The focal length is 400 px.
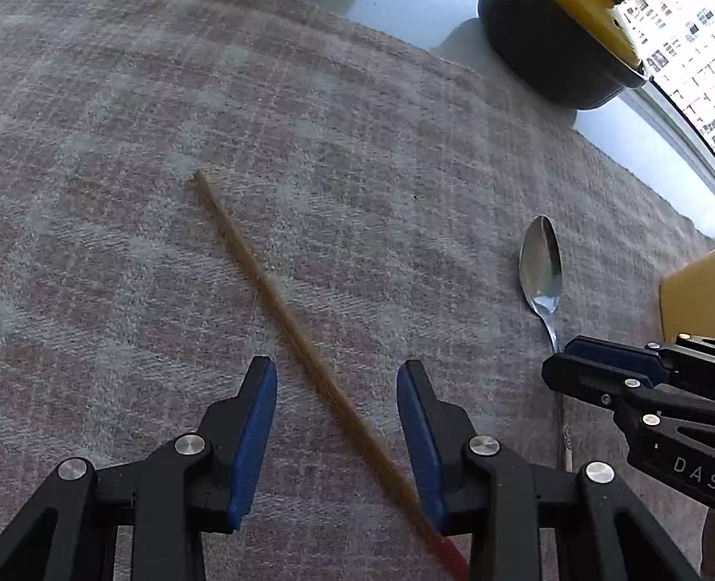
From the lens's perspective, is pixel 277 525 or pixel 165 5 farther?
pixel 165 5

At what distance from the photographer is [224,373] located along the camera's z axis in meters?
0.13

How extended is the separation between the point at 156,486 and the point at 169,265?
0.09m

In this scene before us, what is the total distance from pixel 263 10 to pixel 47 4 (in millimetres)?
140

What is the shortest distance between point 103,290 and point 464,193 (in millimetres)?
171

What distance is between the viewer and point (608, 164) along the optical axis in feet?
0.93

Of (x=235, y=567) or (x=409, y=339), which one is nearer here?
(x=235, y=567)

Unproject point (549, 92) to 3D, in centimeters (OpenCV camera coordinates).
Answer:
(16.2, -16.0, 27.3)

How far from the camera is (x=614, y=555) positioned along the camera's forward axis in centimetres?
4.7

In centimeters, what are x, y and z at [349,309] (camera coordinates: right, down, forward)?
(-0.3, 0.7, 15.3)

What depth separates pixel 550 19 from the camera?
21.1 centimetres

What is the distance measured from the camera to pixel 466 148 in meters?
0.21

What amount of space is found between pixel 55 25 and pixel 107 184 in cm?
12.5

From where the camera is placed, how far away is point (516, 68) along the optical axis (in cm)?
27.0

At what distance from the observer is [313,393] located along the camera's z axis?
13.8 cm

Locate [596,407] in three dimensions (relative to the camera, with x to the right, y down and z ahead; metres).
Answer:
(0.137, 0.068, 0.192)

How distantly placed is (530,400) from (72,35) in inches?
11.83

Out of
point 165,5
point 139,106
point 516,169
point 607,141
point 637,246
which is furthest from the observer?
point 607,141

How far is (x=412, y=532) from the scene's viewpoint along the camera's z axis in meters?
0.14

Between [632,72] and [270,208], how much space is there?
11.34 inches

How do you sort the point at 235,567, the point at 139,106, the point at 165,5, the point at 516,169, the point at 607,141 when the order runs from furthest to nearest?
the point at 607,141
the point at 516,169
the point at 165,5
the point at 139,106
the point at 235,567

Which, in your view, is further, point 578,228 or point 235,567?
point 578,228

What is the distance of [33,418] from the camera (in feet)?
0.32
